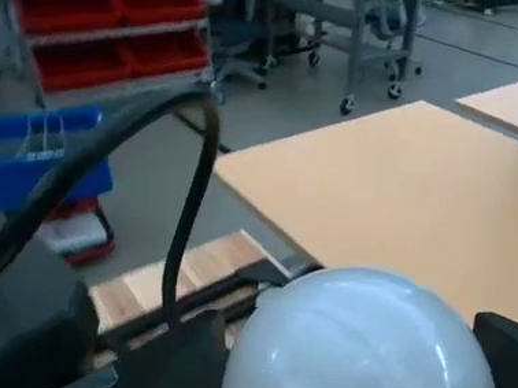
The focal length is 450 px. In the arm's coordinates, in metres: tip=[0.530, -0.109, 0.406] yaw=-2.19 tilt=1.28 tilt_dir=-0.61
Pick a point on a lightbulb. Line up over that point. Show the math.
Lightbulb: at (356, 384)
Where the gripper would land: below the picture
Gap right in the picture ≈ -0.001 m
Gap up in the picture ≈ -0.026 m, after correcting for the viewing angle (in raw pixels, the point is above the landing spot)
Picture right, in the arm's axes = (cos(yaw), sin(yaw)) = (cos(-2.19), sin(-2.19)) = (-0.580, -0.814)
Picture up, in the arm's axes = (-sin(yaw), cos(yaw)) = (0.814, -0.580)
Move = gap right × picture right + gap up × picture up = -0.001 × (-0.580, -0.814) + (-0.026) × (0.814, -0.580) = (-0.021, 0.016) m
Goal = tip + move = (0.530, -0.109) + (-0.021, 0.016) = (0.509, -0.093) m
Length of the move = √((-0.021)² + 0.016²) = 0.026 m
Already lined up (within 0.02 m)? 0.026 ≥ 0.02, so no
